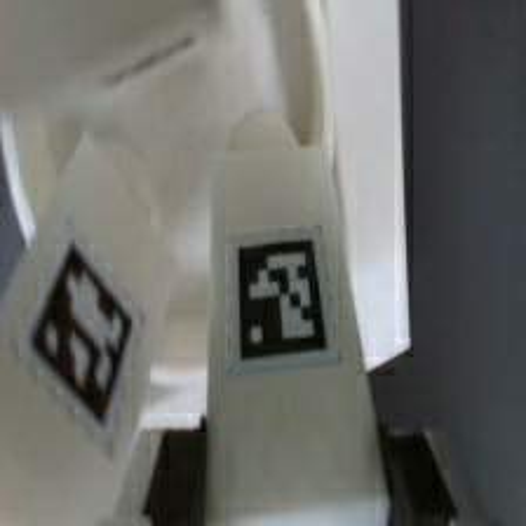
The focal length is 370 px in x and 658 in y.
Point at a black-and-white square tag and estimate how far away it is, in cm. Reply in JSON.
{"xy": [78, 332], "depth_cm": 9.4}
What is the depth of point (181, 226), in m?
0.15
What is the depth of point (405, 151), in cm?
15.7
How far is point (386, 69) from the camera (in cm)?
11.4
